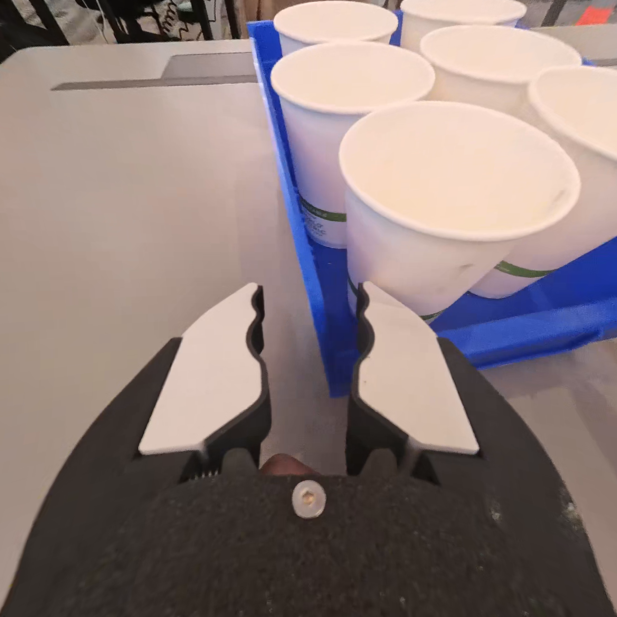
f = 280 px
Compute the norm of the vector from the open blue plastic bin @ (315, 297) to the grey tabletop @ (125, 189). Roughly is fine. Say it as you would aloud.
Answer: two hundred seventy-four millimetres
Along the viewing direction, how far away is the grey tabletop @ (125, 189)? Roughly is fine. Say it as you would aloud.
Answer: two hundred eighty-two millimetres
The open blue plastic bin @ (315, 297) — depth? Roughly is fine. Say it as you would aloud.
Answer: one hundred eighteen millimetres
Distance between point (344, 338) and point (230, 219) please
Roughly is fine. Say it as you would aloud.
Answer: one hundred fifty-seven millimetres
